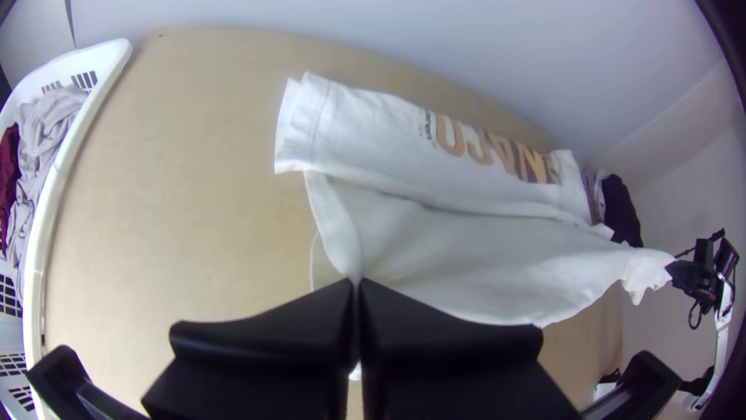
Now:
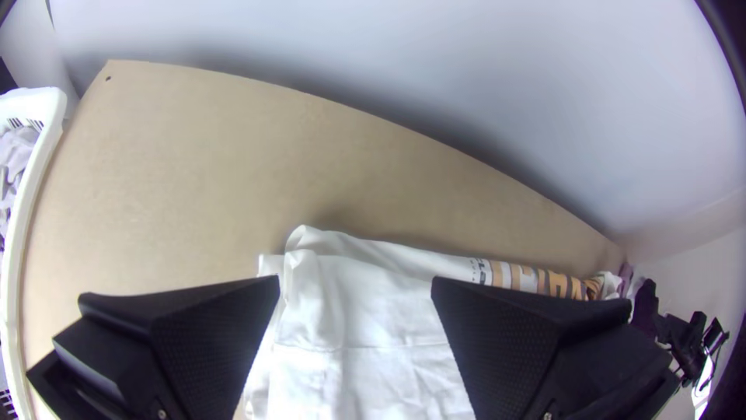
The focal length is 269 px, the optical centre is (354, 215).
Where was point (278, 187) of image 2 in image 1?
[285, 71]
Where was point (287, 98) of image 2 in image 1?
[283, 38]
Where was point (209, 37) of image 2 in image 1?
[217, 22]
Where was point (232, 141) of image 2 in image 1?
[255, 54]
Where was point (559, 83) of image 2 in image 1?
[462, 16]
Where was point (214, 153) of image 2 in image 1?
[245, 59]
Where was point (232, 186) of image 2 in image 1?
[258, 71]
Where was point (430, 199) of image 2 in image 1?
[376, 80]
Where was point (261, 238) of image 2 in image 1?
[277, 90]
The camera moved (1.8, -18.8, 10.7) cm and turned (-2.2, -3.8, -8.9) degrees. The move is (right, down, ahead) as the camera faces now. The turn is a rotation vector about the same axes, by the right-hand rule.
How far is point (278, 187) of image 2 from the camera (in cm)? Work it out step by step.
Match in image 1: (285, 71)
Lens distortion: too large to triangulate
Estimated depth ≈ 19.5 cm
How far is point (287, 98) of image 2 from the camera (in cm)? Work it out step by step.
Match in image 1: (283, 38)
Lens distortion: too large to triangulate
Estimated depth ≈ 22.0 cm
